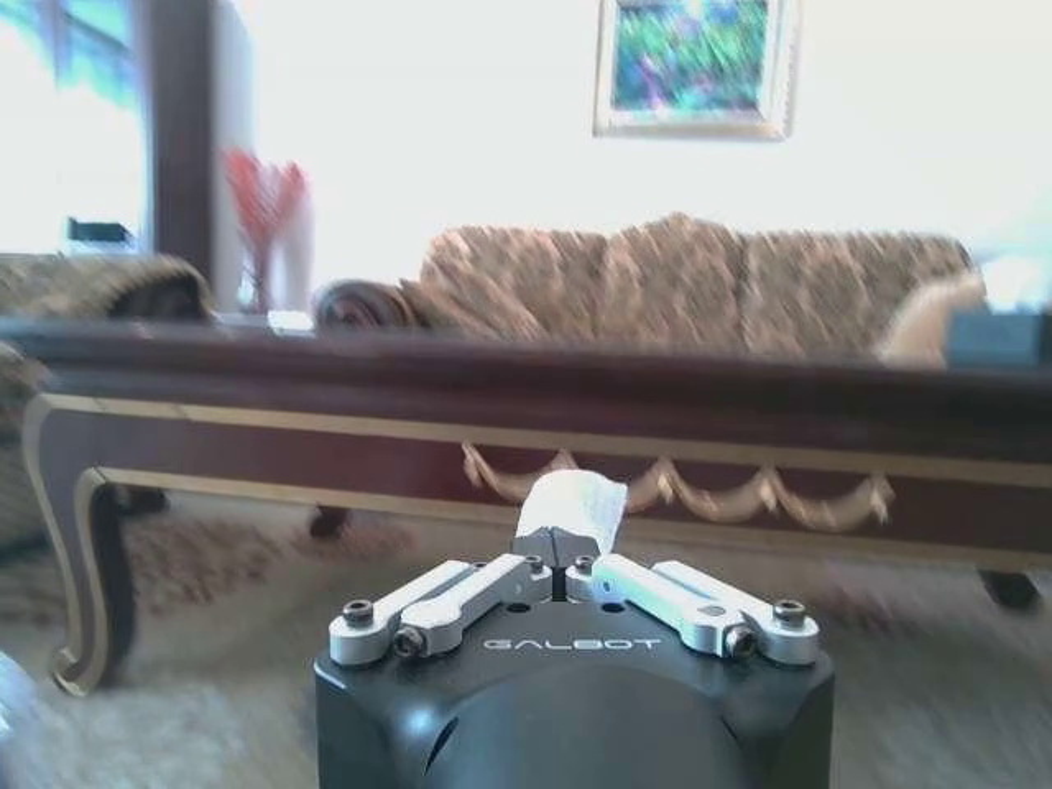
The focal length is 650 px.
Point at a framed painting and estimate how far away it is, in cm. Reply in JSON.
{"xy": [687, 66], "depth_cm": 258.9}
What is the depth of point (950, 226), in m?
2.460
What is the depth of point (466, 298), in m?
2.077
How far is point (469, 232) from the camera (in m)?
2.555
